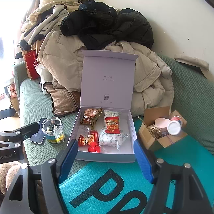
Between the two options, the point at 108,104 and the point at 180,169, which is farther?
the point at 108,104

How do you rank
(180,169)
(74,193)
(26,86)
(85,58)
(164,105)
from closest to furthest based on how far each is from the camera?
(180,169)
(74,193)
(85,58)
(164,105)
(26,86)

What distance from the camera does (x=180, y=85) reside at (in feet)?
1.416

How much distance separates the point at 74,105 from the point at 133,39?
53.5 cm

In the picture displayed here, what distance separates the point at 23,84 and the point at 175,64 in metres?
1.206

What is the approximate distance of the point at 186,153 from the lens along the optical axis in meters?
0.327

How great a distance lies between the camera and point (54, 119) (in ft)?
1.115

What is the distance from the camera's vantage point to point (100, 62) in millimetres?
400

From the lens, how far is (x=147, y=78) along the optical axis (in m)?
0.481

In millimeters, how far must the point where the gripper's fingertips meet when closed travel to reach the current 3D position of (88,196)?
223

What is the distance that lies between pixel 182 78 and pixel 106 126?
1.529 feet

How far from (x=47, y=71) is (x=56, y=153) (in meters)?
0.469

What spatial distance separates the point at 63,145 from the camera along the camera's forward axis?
33.2cm

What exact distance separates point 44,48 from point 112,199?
1.946 feet

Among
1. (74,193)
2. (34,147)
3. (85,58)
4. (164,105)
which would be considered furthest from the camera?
(164,105)

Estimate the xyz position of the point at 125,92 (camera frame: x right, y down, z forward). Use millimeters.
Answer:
(79, -63, 430)

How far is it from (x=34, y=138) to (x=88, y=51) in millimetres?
411

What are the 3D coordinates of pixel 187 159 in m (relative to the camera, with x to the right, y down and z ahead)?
(0.363, 0.225, 0.300)

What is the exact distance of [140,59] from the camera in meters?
0.476

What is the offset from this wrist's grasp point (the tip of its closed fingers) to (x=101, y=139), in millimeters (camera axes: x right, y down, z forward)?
(-17, 63, 198)

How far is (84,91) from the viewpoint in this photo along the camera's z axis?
0.424 meters

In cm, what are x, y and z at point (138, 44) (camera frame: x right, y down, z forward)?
(19.6, -38.8, 51.7)

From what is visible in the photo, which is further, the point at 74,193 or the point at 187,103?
the point at 187,103

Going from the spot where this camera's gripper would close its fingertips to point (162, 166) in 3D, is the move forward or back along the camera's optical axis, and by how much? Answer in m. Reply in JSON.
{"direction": "back", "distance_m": 0.063}

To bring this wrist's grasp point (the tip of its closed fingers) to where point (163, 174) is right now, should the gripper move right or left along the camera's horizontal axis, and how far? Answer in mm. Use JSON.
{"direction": "right", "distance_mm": 44}

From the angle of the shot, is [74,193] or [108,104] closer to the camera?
[74,193]

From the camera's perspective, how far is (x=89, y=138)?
337 mm
